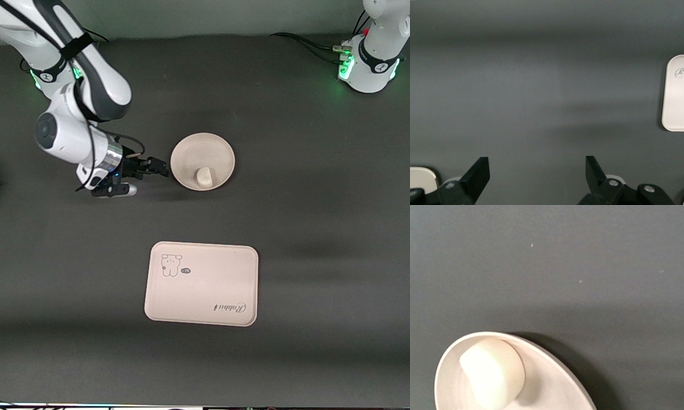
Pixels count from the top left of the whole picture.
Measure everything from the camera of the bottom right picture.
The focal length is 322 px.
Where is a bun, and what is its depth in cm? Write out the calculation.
Location: (492, 373)
Opposite edges: (481, 339), (508, 404)
Size in the image = √((508 − 481)² + (404 − 339)²) = 70 px
True size ≈ 6.3 cm
Depth = focal length × true size / size in the image = 322 × 6.3 / 70 = 29.0 cm
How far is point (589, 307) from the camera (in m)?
0.261
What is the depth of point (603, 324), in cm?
25.9
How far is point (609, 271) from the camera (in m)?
0.245
